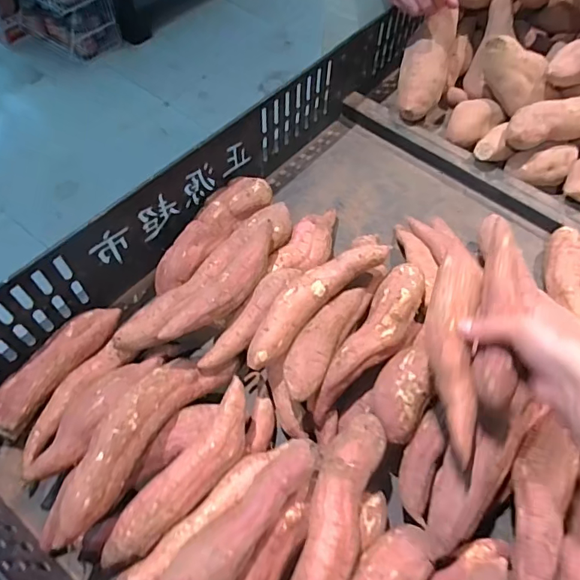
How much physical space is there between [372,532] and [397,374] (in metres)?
0.16

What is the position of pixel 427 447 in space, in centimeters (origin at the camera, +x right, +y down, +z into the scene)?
(14.6, 16.8, 49.7)

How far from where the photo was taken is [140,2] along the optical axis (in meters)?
2.04

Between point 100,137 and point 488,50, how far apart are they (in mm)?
1608

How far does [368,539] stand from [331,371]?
0.552 ft

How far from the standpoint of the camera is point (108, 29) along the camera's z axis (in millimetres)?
2006

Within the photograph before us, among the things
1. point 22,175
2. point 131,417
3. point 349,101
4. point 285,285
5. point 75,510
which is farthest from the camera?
point 22,175

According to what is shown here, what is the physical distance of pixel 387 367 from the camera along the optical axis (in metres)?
0.52

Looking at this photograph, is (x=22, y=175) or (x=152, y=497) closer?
(x=152, y=497)

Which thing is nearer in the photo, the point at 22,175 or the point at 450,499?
the point at 450,499

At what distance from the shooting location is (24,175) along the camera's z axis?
5.923 feet

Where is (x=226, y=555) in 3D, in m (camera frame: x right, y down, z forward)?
(-0.054, 0.225, 0.405)

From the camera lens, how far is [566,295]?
623 millimetres

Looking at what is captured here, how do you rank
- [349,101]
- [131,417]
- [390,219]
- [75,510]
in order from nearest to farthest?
[75,510], [131,417], [390,219], [349,101]

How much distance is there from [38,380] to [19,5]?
207.8cm

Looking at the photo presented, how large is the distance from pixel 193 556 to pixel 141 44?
7.496 feet

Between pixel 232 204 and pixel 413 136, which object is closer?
pixel 232 204

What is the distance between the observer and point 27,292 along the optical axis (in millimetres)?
517

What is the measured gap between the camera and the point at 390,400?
497 millimetres

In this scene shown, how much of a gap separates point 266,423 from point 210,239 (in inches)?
9.86

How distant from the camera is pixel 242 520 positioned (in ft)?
1.42

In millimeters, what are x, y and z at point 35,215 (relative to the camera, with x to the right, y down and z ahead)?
(-989, -291, 1856)

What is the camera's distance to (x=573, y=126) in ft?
2.35
